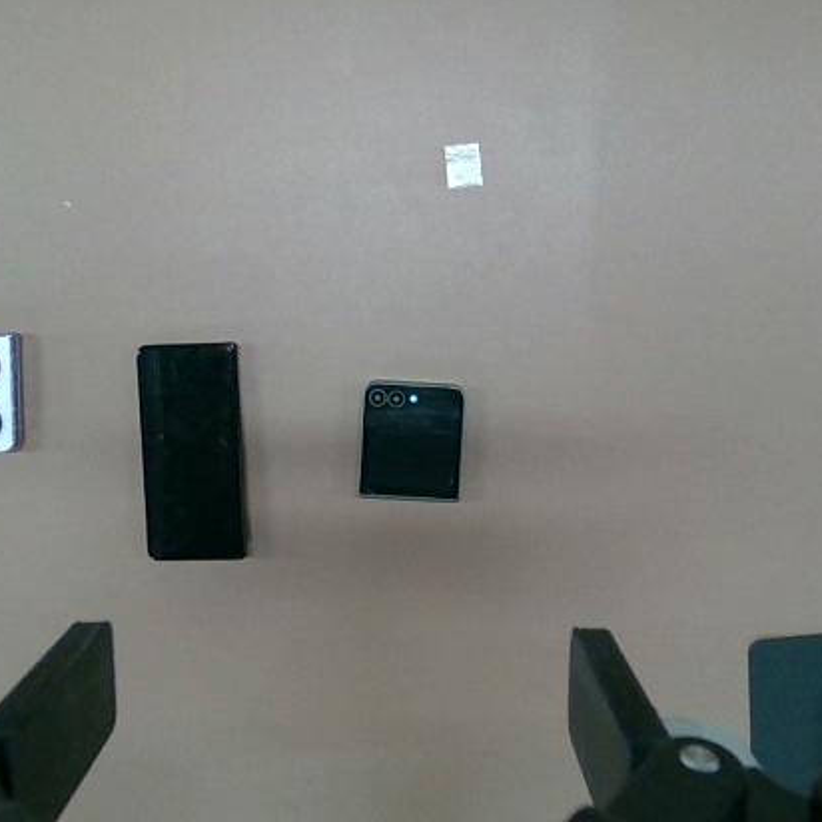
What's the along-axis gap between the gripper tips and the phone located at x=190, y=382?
Still 384 mm.
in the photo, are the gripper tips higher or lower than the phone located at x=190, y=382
In the photo, the gripper tips appear lower than the phone located at x=190, y=382.
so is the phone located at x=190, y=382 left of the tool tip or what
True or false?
True.
